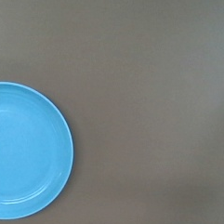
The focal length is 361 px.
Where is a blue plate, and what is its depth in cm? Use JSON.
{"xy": [3, 151], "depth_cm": 53.5}
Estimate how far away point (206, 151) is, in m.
0.54
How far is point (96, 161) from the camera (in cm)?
54.3
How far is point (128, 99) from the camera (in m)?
0.53
